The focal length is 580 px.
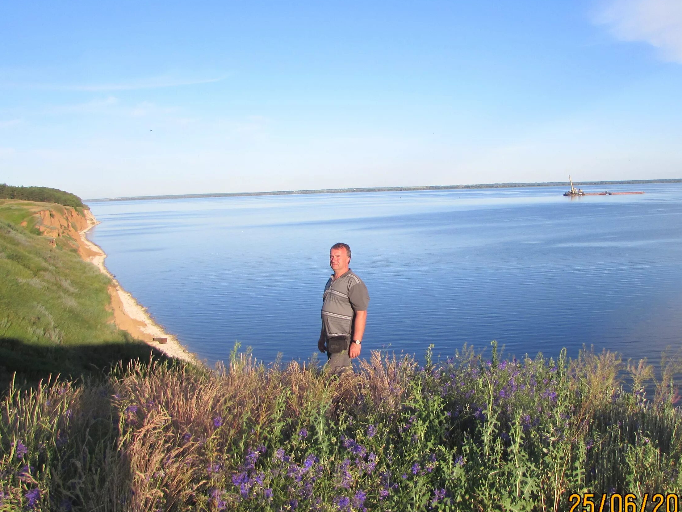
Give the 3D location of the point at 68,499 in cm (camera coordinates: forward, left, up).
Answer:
(303, 137, -123)

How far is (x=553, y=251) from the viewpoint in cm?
3421

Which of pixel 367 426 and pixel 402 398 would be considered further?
pixel 402 398

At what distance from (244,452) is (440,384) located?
7.08ft

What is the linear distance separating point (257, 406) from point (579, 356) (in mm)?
4737

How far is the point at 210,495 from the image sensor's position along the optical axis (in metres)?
2.97

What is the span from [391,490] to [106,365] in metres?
10.9

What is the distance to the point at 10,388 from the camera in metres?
8.34

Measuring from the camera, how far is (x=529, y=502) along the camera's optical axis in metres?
2.67

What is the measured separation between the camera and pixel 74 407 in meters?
4.60

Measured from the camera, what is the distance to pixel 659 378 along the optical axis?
38.5 feet

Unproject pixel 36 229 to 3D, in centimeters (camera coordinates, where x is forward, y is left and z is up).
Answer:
(3632, 1826, 157)

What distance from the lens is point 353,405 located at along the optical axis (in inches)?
183

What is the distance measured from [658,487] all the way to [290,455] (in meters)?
2.02

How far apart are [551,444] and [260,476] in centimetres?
162

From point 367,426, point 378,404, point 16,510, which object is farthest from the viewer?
point 378,404

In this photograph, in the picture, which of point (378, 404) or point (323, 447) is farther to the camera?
point (378, 404)

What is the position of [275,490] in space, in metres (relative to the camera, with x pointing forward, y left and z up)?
(2.90, 0.32, -1.17)

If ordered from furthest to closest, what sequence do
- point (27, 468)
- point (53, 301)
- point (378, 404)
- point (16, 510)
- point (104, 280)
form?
point (104, 280)
point (53, 301)
point (378, 404)
point (27, 468)
point (16, 510)

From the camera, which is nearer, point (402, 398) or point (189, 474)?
point (189, 474)

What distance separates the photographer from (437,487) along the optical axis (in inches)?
120

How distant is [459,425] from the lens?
4210mm

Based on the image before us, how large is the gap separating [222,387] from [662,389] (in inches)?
161
